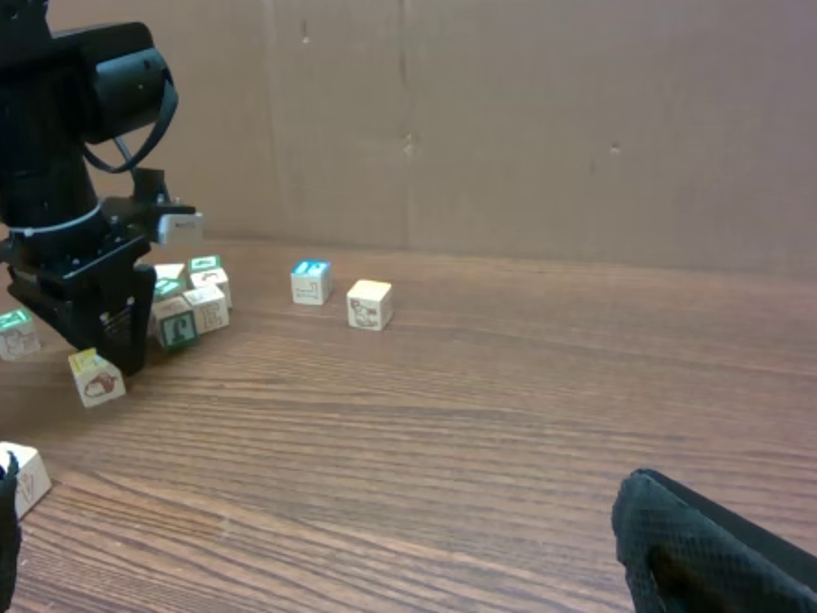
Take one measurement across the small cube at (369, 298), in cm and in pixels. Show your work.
Physical span ~ 4.0 cm
Opposite edges: (369, 281), (369, 329)
Apparent span = 329 - 281 = 48 px
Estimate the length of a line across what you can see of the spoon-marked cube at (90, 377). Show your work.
Physical span ~ 3.0 cm
Opposite edges: (75, 383), (117, 369)
Apparent span = sqrt((117 - 75)**2 + (383 - 369)**2) = 44 px
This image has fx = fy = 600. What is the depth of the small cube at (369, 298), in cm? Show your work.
Depth = focal length * physical span / apparent span = 600 * 4.0 / 48 = 50.0 cm
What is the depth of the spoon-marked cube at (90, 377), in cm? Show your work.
Depth = focal length * physical span / apparent span = 600 * 3.0 / 44 = 40.9 cm
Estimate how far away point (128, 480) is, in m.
0.36
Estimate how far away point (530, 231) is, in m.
0.60
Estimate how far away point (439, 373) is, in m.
0.44
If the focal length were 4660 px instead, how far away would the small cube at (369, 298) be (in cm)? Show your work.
Depth = focal length * physical span / apparent span = 4660 * 4.0 / 48 = 388.3 cm
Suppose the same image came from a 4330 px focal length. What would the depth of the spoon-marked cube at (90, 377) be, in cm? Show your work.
Depth = focal length * physical span / apparent span = 4330 * 3.0 / 44 = 295.2 cm
